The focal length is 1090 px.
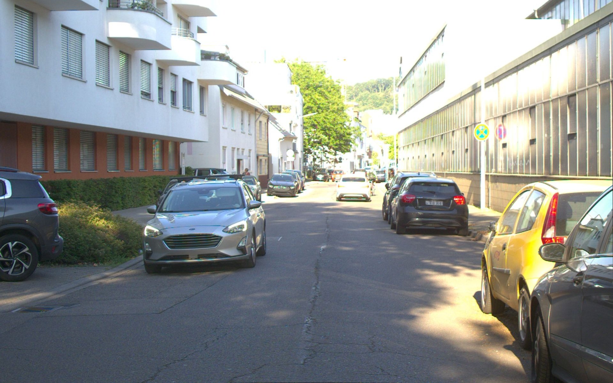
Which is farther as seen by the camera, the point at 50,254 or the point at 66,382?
the point at 50,254

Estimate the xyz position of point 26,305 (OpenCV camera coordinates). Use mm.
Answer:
(-3560, 1503, 13987)

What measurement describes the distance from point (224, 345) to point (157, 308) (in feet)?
10.6

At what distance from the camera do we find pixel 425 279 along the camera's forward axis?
52.5 ft

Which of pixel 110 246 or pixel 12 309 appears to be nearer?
pixel 12 309

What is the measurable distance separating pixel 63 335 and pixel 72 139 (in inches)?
1133

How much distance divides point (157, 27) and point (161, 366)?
104 ft

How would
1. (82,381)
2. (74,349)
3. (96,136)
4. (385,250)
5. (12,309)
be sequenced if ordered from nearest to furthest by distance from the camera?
(82,381)
(74,349)
(12,309)
(385,250)
(96,136)

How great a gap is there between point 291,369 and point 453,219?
18.6 m

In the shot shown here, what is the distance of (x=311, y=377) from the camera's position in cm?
823

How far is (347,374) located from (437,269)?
30.9ft

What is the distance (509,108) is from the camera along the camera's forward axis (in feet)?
120

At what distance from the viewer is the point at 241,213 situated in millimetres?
18382

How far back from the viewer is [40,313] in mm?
13532

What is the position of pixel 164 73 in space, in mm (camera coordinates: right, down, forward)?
(-5998, -4847, 46803)

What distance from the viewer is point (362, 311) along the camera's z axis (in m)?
12.2

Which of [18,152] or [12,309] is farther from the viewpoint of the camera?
[18,152]

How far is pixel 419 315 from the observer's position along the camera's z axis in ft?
39.2

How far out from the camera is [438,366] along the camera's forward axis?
8.92m

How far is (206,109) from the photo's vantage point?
2242 inches

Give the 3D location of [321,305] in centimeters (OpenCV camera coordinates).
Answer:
(20, 136, 1274)

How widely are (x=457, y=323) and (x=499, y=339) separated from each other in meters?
1.08

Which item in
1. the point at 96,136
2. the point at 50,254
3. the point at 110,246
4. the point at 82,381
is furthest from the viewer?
the point at 96,136
